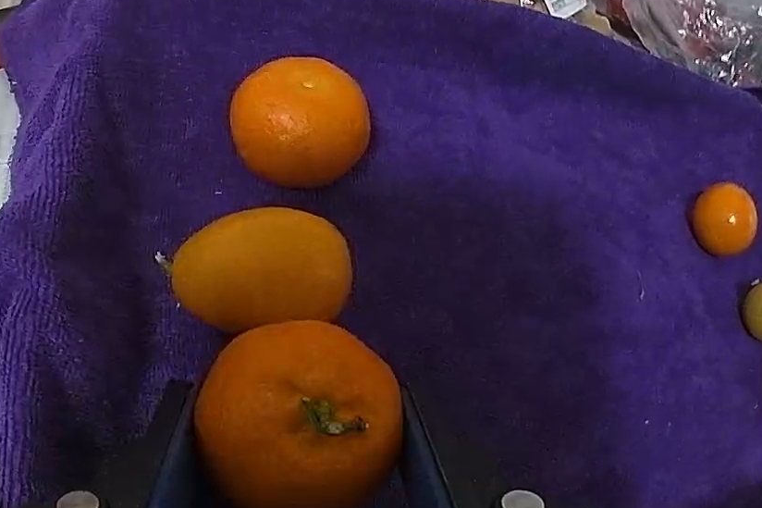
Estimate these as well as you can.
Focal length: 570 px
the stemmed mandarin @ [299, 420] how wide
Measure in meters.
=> 0.040 m
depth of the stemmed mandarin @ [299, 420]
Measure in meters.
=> 0.099 m
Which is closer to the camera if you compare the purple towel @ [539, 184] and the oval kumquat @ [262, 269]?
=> the oval kumquat
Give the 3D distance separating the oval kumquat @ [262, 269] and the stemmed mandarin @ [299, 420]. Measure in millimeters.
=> 37 mm
